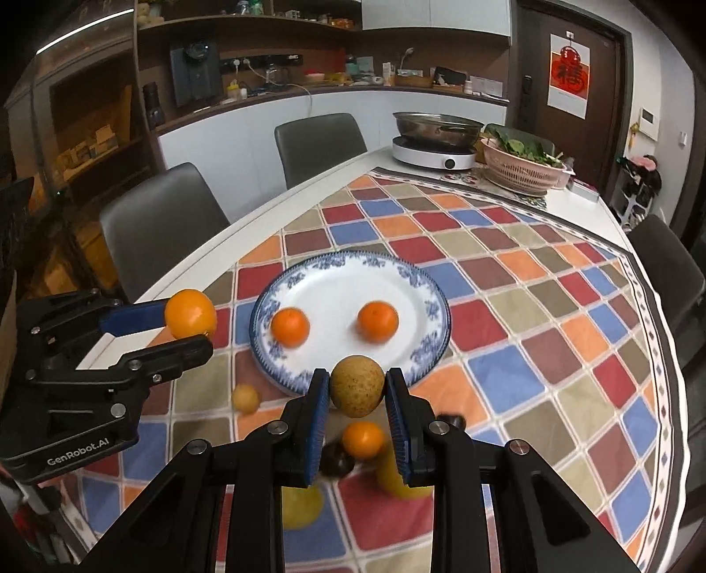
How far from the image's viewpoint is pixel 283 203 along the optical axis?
0.53m

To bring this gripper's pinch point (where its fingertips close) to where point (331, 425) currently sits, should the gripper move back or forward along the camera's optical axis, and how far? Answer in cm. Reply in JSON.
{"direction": "forward", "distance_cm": 8.6}

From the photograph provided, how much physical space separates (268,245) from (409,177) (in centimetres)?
40.1

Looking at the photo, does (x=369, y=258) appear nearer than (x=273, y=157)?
Yes

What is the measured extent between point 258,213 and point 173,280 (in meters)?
0.23

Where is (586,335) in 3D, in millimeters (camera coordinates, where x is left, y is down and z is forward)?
(-300, 41, 261)

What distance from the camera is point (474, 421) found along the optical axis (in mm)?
209

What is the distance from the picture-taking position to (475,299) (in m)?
0.31

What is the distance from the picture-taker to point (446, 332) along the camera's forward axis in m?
0.26

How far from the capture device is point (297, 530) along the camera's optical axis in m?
0.15

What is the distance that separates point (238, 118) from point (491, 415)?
3.818 feet

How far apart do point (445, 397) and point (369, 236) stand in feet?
0.91

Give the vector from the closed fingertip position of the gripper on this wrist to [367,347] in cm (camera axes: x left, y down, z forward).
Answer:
(-0.9, 0.7, 13.9)

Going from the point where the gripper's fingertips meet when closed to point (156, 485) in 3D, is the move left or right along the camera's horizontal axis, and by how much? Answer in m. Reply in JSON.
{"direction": "left", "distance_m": 0.055}

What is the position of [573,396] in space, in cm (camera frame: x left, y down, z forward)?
(-23.0, 9.8, 20.8)

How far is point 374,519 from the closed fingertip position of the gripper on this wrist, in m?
0.13

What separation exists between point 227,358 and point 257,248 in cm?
20.6

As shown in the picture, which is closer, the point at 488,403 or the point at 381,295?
the point at 488,403

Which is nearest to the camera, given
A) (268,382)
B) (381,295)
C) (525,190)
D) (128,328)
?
(128,328)

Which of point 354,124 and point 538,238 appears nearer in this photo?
point 538,238

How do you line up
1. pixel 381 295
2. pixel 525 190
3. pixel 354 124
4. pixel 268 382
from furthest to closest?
pixel 354 124
pixel 525 190
pixel 381 295
pixel 268 382

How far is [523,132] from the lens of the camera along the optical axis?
3.015 ft

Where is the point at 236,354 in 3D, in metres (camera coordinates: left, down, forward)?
(0.130, 0.054, 0.270)

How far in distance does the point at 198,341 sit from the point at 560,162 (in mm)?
816

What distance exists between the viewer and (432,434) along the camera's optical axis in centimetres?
7.6

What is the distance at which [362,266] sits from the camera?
351 mm

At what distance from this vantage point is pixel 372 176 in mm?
623
